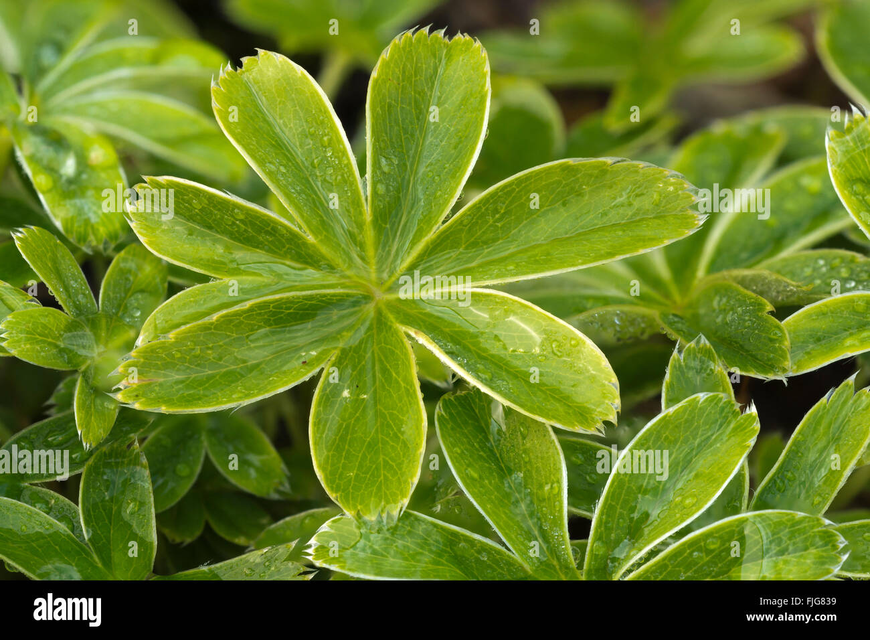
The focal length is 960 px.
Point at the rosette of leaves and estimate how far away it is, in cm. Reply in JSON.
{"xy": [377, 266], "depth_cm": 9.3}
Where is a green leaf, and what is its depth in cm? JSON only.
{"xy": [559, 222], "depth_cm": 8.9}
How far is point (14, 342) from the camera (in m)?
0.089
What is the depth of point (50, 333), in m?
0.091
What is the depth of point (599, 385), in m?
0.084
